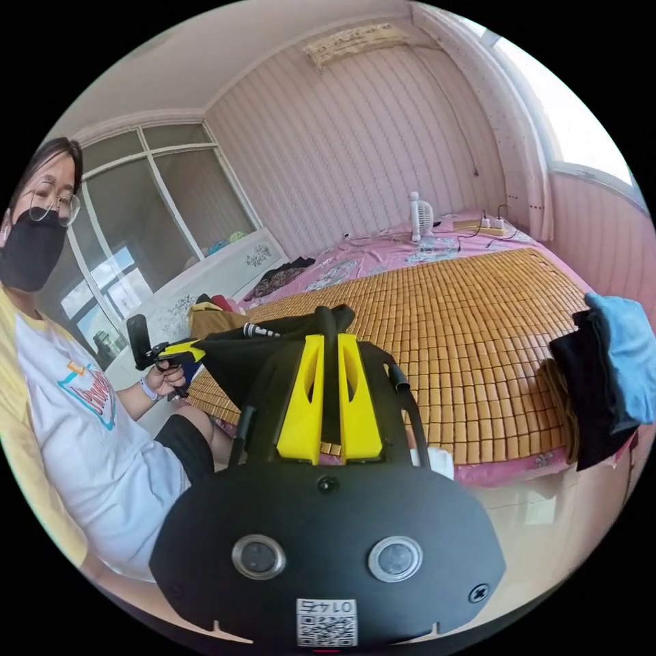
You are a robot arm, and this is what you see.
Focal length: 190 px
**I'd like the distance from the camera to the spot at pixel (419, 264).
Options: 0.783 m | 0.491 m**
0.783 m

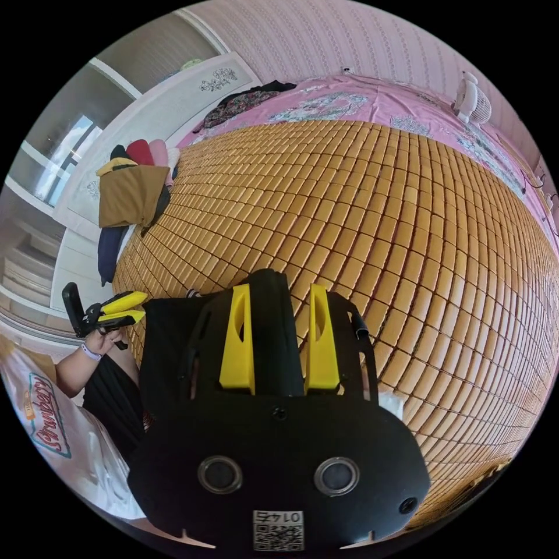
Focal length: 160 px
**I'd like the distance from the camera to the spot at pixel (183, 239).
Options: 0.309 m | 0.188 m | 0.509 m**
0.309 m

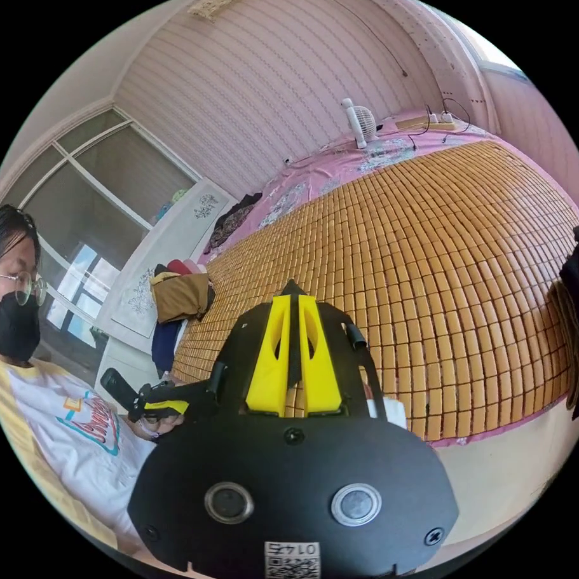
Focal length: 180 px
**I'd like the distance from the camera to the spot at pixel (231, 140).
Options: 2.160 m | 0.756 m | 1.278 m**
1.278 m

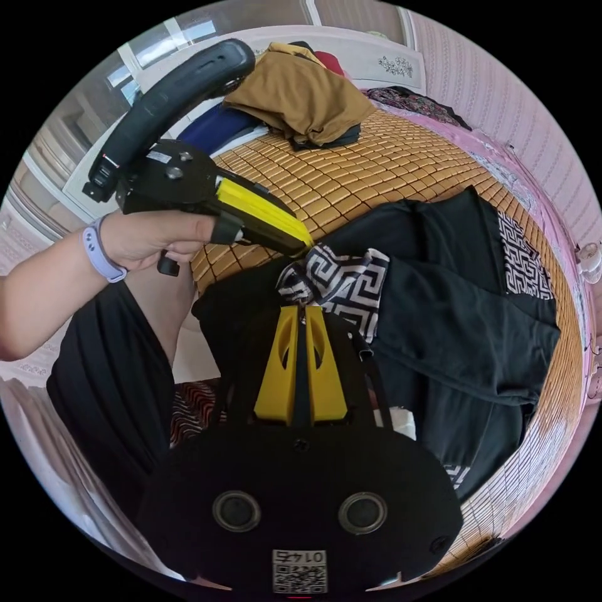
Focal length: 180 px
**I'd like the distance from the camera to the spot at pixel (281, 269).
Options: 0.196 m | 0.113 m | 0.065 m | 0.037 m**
0.196 m

